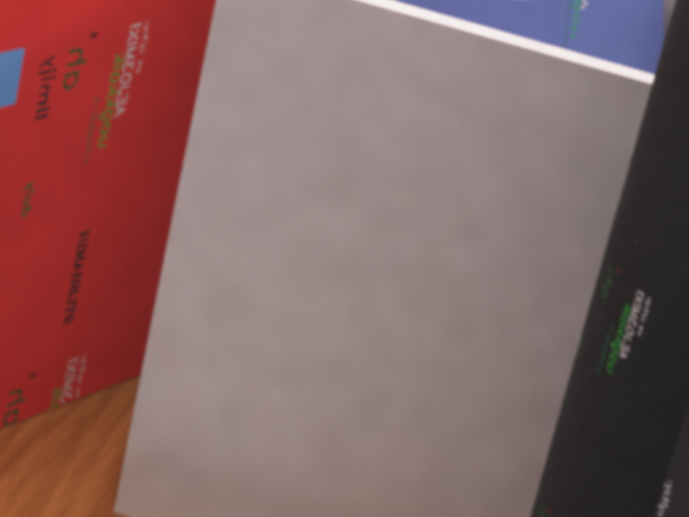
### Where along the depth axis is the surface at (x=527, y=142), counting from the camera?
Roughly 26 inches

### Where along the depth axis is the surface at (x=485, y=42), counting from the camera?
Roughly 26 inches

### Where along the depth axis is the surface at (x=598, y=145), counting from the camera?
Roughly 26 inches

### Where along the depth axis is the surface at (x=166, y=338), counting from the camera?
Roughly 28 inches

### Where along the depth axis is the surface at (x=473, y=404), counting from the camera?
Roughly 27 inches

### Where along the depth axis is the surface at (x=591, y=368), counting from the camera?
Roughly 24 inches

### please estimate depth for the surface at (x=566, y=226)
Roughly 26 inches

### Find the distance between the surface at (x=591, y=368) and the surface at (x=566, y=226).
Roughly 3 inches

